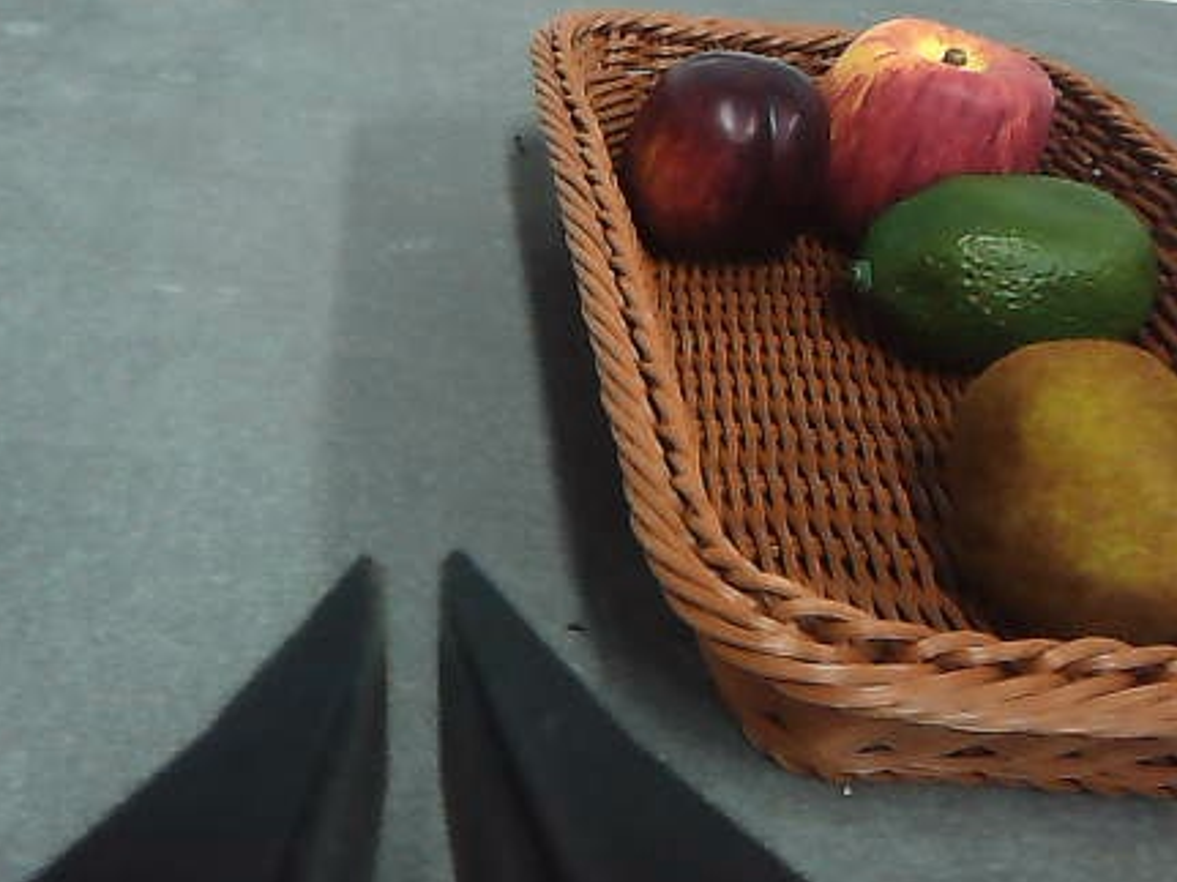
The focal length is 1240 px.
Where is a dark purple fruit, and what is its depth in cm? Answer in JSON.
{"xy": [727, 146], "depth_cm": 36.9}
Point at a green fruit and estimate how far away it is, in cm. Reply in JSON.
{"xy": [1009, 260], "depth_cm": 33.1}
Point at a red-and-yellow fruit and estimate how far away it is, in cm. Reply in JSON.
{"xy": [938, 110], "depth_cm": 37.1}
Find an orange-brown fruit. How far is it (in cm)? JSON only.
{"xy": [1104, 492], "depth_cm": 25.4}
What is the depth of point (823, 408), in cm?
33.9
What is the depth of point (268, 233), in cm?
40.5
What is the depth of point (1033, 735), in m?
0.210
